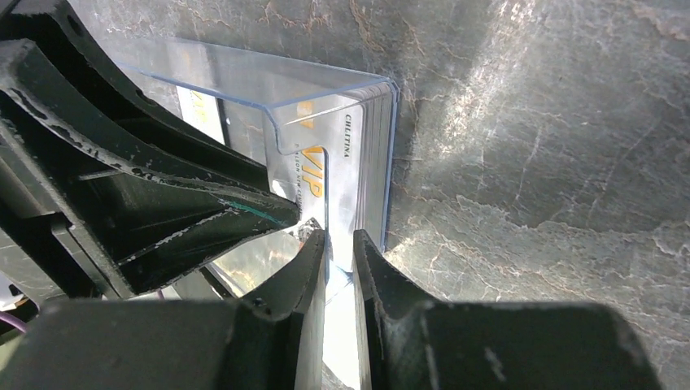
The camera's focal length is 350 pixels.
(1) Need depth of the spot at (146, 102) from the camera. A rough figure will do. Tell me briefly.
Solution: I'd say 14 centimetres.
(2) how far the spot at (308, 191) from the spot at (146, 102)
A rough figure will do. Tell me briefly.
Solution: Looks like 8 centimetres.
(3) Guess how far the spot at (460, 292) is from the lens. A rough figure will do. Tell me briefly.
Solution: The spot at (460, 292) sits about 16 centimetres away.
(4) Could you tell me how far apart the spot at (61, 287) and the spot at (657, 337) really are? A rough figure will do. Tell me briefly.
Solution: approx 20 centimetres
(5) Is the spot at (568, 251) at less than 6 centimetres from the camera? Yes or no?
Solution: no
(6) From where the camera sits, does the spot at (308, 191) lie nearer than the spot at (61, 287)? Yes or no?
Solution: no
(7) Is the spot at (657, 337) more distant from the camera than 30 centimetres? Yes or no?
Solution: no
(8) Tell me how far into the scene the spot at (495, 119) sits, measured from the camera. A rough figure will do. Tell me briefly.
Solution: 12 centimetres, roughly.
